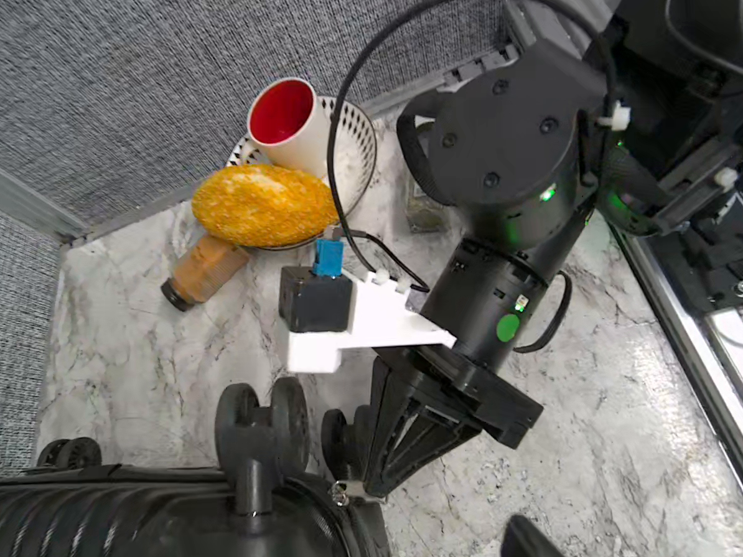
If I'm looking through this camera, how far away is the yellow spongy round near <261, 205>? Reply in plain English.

In this image, the depth of the yellow spongy round near <261, 205> is roughly 42.8 cm.

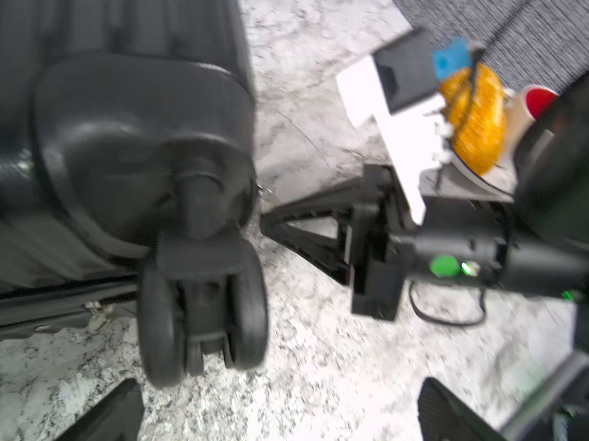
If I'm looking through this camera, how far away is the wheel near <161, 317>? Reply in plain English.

In this image, the depth of the wheel near <161, 317> is roughly 9.1 cm.

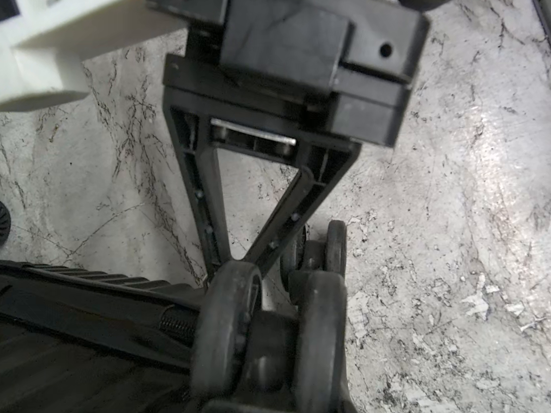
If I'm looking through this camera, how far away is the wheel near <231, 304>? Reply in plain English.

In this image, the depth of the wheel near <231, 304> is roughly 9.2 cm.

